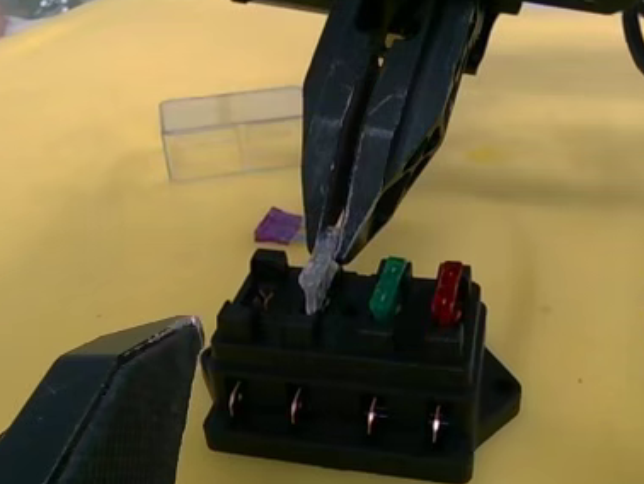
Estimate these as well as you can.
Operator: 100 mm: is the green fuse at (x=389, y=290) farther than that from the camera?
[A] Yes
[B] No
Robot: A
Operator: closer one? the purple fuse at (x=276, y=224) / the red fuse at (x=448, y=293)
[A] the red fuse
[B] the purple fuse
Robot: A
Operator: The black fuse box at (x=350, y=380) or pixel (x=575, y=217): which one is nearer the camera?
[A] the black fuse box at (x=350, y=380)
[B] pixel (x=575, y=217)
Robot: A
Operator: Which of pixel (x=358, y=321) and pixel (x=29, y=466) is at the greater distance from the camera?
[A] pixel (x=29, y=466)
[B] pixel (x=358, y=321)
Robot: B
Operator: Distance of pixel (x=166, y=265) from camera < 110 mm?
[A] No
[B] Yes
Robot: A
Operator: Depth estimate for pixel (x=292, y=322), please.
[A] 166 mm
[B] 316 mm
Robot: A
